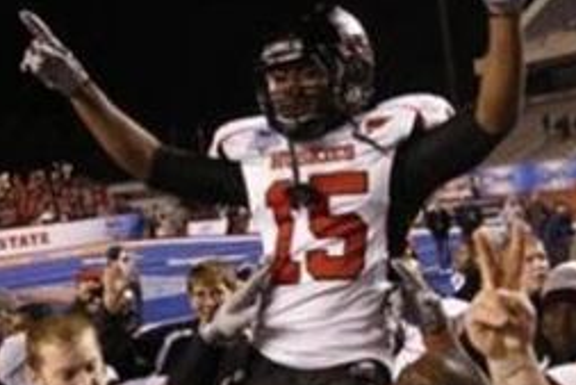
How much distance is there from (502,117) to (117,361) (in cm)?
391

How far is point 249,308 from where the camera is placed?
3.29 metres

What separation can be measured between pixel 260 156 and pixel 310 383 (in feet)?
2.14

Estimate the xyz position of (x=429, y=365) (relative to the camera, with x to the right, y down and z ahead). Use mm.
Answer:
(328, 402, 2878)

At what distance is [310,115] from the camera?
337 cm

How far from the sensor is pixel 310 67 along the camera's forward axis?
10.9 ft

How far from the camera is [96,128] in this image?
366 cm

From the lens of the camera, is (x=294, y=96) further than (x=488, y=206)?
No

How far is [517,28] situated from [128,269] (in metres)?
4.58

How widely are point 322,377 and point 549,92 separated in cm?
3974

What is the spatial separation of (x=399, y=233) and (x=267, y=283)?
1.31 ft

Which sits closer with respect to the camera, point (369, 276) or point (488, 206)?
point (369, 276)

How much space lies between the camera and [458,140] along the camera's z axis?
128 inches

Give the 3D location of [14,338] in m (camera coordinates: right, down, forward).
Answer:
(-1.38, 0.73, 6.29)

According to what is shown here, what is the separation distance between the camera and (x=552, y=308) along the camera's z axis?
4.90 m

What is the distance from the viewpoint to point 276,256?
11.1ft

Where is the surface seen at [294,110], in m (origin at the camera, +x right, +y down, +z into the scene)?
(0.02, -0.22, 3.37)

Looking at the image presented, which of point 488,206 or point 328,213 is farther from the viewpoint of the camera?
point 488,206

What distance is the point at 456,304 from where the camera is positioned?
581 cm

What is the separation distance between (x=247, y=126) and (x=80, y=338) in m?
0.79

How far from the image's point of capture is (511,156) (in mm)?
39056
